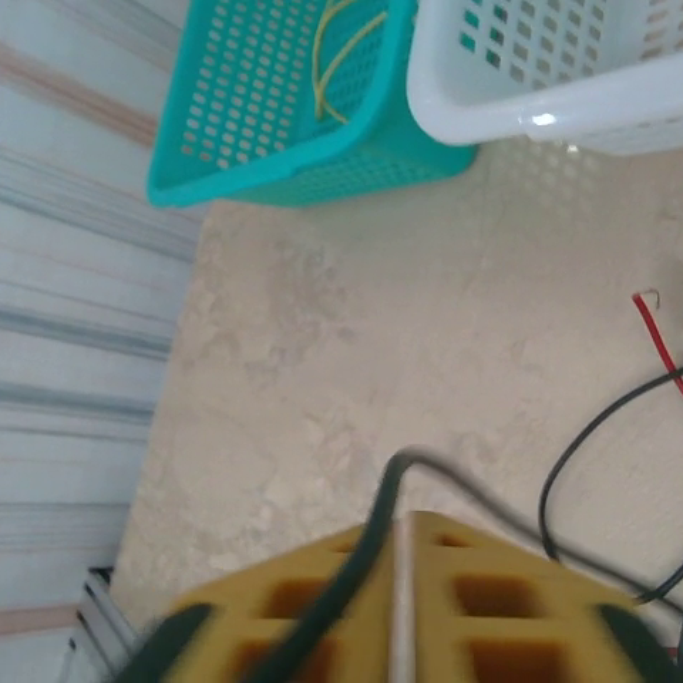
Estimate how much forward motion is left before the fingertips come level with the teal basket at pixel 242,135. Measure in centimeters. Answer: about 40.4 centimetres
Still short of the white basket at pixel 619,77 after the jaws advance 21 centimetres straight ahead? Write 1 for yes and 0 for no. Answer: 0
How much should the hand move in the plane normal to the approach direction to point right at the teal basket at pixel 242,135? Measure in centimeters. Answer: 13.4 centimetres to the left; 1.6 centimetres up
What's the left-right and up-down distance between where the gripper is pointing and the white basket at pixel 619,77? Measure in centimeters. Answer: 5.9 centimetres to the right; 6.7 centimetres up
